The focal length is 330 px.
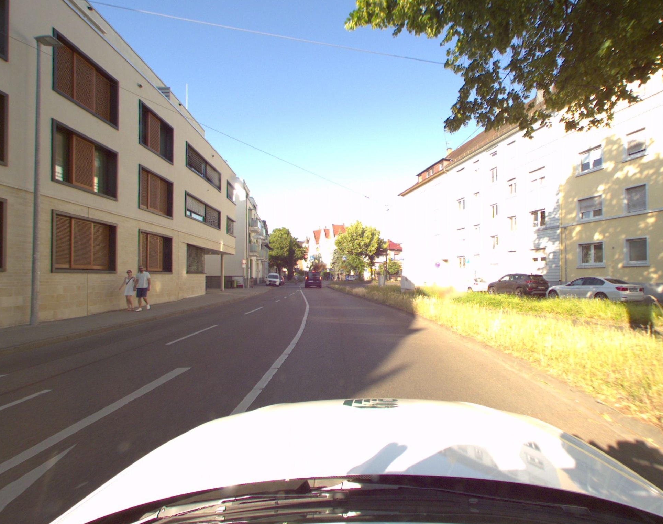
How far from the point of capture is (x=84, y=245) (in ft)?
45.0

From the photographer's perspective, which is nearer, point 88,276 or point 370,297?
point 88,276

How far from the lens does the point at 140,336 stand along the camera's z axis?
963cm

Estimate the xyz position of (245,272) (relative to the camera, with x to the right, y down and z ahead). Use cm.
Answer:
(-912, 116, 3779)

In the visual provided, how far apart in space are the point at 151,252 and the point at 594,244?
1018 inches

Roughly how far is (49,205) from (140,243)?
5.18m

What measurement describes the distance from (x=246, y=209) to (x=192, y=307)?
2300 cm

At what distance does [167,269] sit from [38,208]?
828 cm

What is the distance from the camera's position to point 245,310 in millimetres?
16111

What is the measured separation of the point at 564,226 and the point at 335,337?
20.8m

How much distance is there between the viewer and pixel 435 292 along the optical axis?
2044 cm

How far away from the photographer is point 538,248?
2402 cm

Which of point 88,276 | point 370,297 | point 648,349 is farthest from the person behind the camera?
point 370,297

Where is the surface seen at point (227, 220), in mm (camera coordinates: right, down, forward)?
(-8617, -3404, 29441)

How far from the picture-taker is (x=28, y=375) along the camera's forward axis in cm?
605

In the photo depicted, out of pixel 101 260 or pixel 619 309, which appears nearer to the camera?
pixel 619 309

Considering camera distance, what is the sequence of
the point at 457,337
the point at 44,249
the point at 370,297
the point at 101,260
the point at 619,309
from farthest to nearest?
the point at 370,297 → the point at 101,260 → the point at 44,249 → the point at 619,309 → the point at 457,337

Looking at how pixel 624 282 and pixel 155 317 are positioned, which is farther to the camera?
pixel 624 282

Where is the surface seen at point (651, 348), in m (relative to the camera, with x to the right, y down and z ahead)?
(4.98, 1.32, 4.62)

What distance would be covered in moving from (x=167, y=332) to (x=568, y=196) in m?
24.7

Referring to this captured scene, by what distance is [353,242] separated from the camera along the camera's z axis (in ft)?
213

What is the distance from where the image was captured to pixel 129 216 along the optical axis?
16035 mm

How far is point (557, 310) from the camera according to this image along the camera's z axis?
11.2 m
